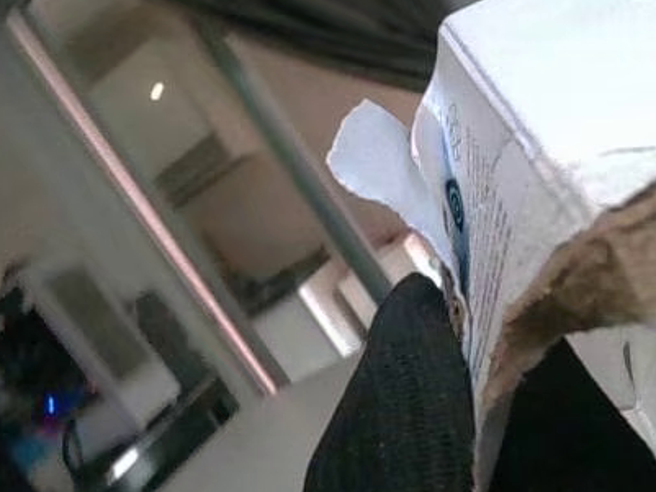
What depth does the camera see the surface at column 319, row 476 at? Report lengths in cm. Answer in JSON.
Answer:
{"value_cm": 6.1}
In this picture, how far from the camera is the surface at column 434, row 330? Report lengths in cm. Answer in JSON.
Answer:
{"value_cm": 7.1}
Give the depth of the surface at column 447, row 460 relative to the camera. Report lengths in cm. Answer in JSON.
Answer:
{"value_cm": 5.8}
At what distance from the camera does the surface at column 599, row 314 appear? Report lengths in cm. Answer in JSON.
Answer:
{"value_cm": 6.0}
